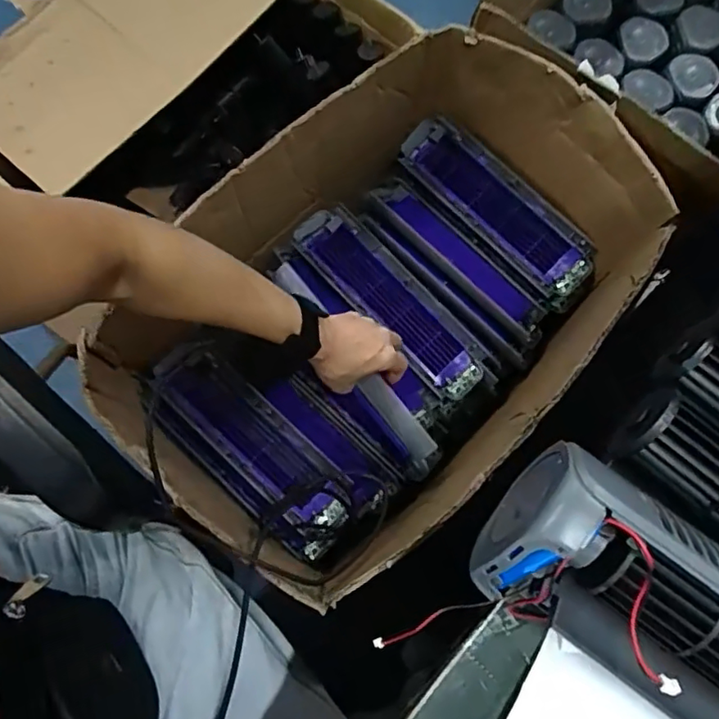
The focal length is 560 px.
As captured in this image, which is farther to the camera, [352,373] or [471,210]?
[471,210]

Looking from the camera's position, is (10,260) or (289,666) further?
(289,666)

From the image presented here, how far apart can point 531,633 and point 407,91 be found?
1.883 ft

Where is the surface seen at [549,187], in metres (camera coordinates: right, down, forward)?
(0.238, -0.215, 0.701)

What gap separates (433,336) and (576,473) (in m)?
0.449

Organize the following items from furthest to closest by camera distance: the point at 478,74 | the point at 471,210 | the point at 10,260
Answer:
the point at 471,210, the point at 478,74, the point at 10,260

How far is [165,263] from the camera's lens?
362 millimetres

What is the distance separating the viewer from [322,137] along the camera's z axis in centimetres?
59.9

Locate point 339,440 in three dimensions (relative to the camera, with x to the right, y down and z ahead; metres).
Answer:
(-0.024, 0.096, 0.666)

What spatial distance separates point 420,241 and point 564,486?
0.504m

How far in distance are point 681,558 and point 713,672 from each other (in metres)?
0.060

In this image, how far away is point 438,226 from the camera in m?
0.744

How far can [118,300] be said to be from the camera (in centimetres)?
37.0

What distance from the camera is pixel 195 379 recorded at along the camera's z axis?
682 millimetres

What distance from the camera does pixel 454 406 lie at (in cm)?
71.1

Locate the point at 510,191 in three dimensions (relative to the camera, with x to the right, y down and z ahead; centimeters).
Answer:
(18.8, -21.0, 69.8)

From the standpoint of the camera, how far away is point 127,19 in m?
0.794

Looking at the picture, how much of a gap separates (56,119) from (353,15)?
472 millimetres

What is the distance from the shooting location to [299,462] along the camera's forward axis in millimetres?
671

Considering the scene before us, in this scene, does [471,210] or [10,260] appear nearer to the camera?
[10,260]

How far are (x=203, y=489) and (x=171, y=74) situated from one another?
608 millimetres

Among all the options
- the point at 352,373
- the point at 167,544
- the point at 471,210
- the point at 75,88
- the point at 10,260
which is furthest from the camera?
the point at 75,88

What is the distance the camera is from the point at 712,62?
2.598 feet
